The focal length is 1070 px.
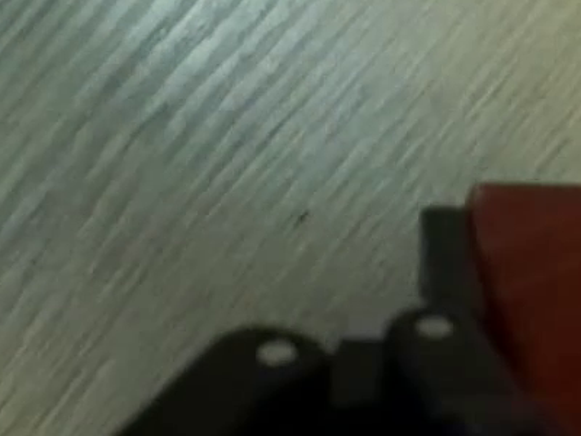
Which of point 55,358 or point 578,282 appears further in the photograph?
point 55,358

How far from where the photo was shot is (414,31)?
10.08 inches

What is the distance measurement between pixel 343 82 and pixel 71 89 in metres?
0.065

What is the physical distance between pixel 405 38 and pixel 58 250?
0.097m

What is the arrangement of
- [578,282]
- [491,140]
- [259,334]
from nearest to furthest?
[259,334] → [578,282] → [491,140]

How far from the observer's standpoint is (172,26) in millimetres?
260

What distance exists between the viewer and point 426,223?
0.164 m

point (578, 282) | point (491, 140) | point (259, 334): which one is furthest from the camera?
point (491, 140)

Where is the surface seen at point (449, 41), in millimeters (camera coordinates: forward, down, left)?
(255, -43, -39)

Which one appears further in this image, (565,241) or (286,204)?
(286,204)

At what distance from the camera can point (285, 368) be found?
0.398 feet

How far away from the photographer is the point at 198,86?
0.849 ft

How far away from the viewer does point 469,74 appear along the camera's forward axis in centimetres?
25.4

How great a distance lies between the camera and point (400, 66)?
0.256m

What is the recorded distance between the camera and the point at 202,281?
10.09 inches

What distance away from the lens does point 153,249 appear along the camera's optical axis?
25.7 centimetres

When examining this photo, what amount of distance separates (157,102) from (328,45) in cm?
4.3

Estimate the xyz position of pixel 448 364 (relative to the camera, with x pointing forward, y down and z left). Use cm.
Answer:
(12.2, 1.7, -1.8)

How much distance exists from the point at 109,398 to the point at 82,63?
80mm

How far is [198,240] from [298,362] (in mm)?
136

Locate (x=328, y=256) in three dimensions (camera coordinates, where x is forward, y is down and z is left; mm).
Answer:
(254, 9, -9)

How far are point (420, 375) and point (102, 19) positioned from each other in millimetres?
168

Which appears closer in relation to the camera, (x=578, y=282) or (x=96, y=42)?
(x=578, y=282)
